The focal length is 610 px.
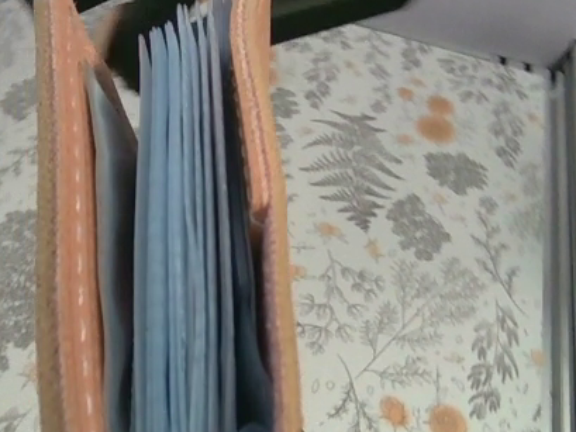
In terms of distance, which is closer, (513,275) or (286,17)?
(286,17)

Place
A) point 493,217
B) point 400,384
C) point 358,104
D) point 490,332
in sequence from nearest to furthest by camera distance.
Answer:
point 400,384, point 490,332, point 493,217, point 358,104

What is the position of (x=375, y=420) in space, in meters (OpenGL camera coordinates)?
(0.061, -0.148, -0.468)

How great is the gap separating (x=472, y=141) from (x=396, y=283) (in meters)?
0.212

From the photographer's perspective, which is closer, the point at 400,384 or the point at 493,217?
the point at 400,384

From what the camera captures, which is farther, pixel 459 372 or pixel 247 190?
pixel 459 372

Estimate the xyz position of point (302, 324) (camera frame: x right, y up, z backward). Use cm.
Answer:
(0.9, -8.7, -50.4)

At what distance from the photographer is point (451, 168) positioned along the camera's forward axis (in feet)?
2.115

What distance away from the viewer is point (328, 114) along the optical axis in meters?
0.662

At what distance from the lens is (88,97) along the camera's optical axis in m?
0.062

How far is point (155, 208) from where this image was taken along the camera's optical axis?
0.059 metres

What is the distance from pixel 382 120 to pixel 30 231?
15.00 inches

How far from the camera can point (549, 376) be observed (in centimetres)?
52.2

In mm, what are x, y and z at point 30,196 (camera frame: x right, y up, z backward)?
(-234, 17, -523)

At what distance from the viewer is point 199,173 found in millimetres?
63

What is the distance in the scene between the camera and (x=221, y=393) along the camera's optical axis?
0.204 ft

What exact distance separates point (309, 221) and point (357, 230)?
0.143 ft

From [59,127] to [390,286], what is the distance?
1.654 ft

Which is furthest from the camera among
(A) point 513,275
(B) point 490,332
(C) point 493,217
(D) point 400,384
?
(C) point 493,217

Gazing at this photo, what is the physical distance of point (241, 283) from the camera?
6.1cm

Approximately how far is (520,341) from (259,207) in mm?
521

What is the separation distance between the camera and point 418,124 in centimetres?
67.8

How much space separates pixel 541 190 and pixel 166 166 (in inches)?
25.25
